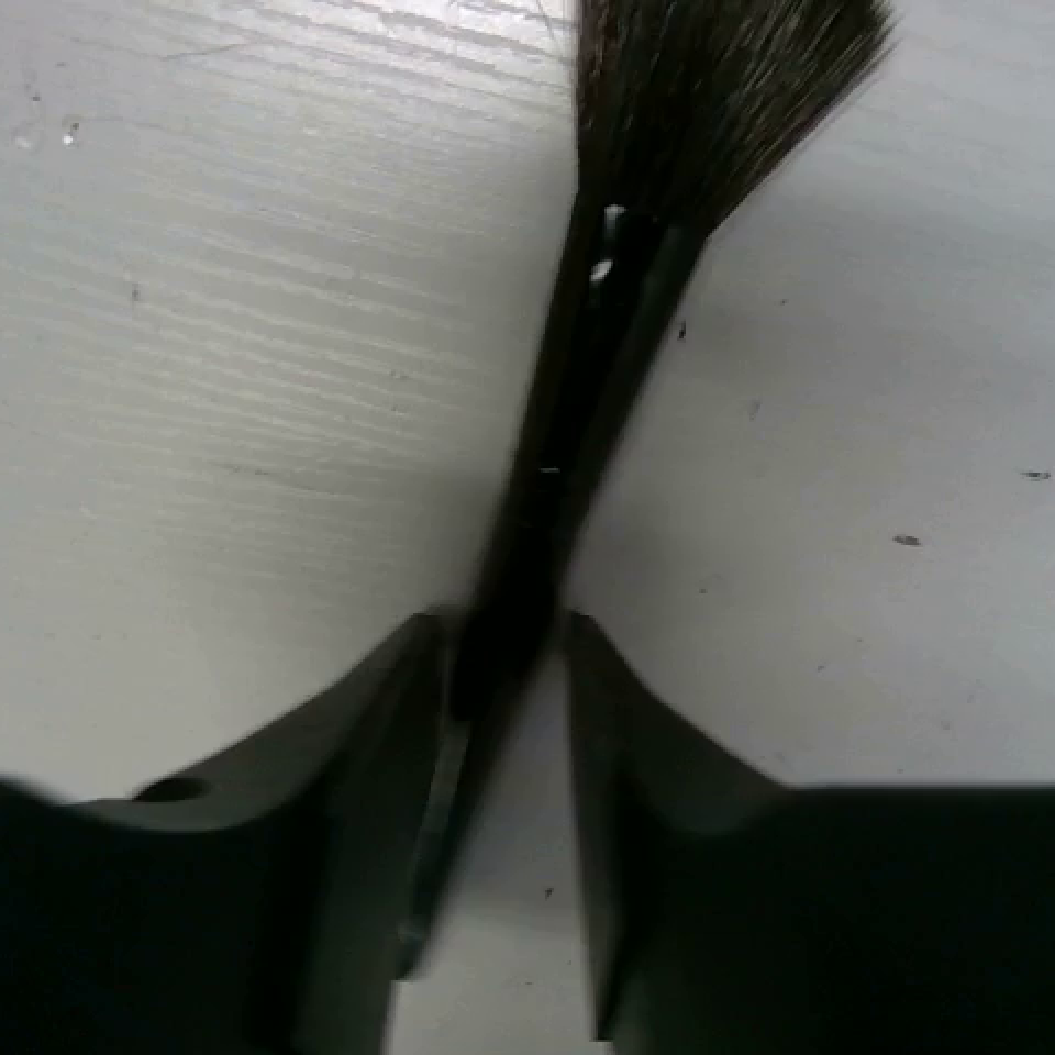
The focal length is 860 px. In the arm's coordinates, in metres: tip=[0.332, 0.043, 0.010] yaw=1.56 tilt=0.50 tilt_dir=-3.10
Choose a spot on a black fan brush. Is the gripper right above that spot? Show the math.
Black fan brush: pixel (700, 93)
Where the gripper would land: (500, 636)
Error right in the picture ~ 0.026 m
Error up in the picture ~ 0.083 m
Picture right, in the arm's axes = (cos(yaw), sin(yaw)) = (cos(1.56), sin(1.56)) = (0.011, 1.000)
Picture up, in the arm's axes = (-sin(yaw), cos(yaw)) = (-1.000, 0.011)
Move = error right * picture right + error up * picture up = 0.026 * (0.011, 1.000) + 0.083 * (-1.000, 0.011) = (-0.083, 0.027) m
Target = tip + move = (0.332, 0.043) + (-0.083, 0.027) = (0.249, 0.070) m
Length of the move = sqrt((-0.083)**2 + 0.027**2) = 0.087 m
Lined up (within 0.02 m)? 0.087 >= 0.02, so no
